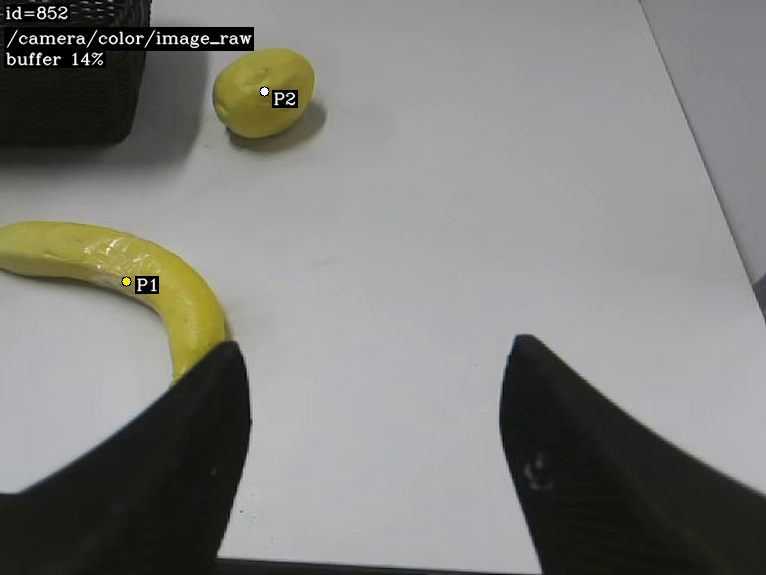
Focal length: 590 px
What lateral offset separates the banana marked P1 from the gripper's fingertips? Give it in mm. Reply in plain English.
That's 157 mm left.
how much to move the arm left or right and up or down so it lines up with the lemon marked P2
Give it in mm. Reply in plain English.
I'd say 84 mm left and 5 mm up.
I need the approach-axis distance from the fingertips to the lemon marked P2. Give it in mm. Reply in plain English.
The lemon marked P2: 386 mm.
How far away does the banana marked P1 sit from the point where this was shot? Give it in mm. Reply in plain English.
375 mm.
